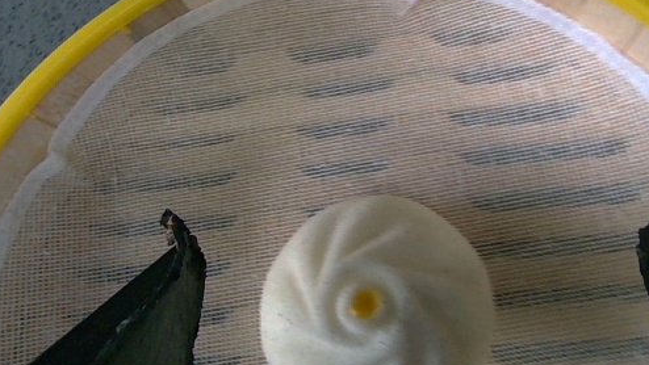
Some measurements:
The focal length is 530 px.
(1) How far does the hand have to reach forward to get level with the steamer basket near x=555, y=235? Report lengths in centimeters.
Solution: 3.6 cm.
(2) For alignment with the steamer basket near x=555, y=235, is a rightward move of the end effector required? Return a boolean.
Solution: True
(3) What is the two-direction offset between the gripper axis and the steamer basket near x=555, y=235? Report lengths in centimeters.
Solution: Right 4.4 cm; down 2.8 cm.
